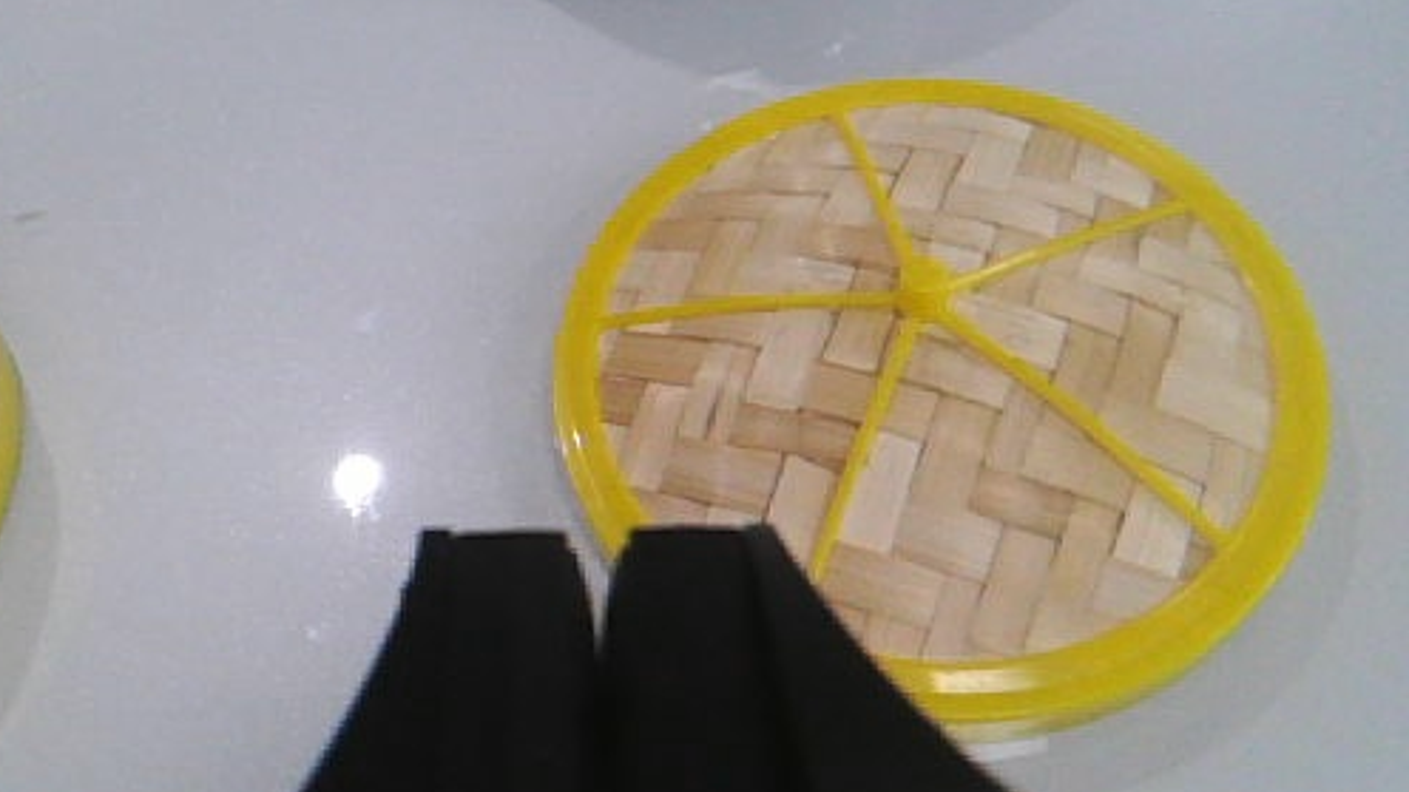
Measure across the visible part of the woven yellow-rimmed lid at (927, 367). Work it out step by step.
Real size: about 21.6 cm
Edge pixels: (621, 210), (1290, 555)
Size in pixels = sqrt((1290 - 621)^2 + (555 - 210)^2) = 753 px
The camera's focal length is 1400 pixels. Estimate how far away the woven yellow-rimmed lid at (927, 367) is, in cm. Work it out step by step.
Depth = focal length * real size / size in pixels = 1400 * 21.6 / 753 = 40.2 cm
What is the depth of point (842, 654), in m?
0.095
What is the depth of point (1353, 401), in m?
0.411
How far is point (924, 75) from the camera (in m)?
0.509
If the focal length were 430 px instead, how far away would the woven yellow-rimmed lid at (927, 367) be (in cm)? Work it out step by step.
Depth = focal length * real size / size in pixels = 430 * 21.6 / 753 = 12.3 cm
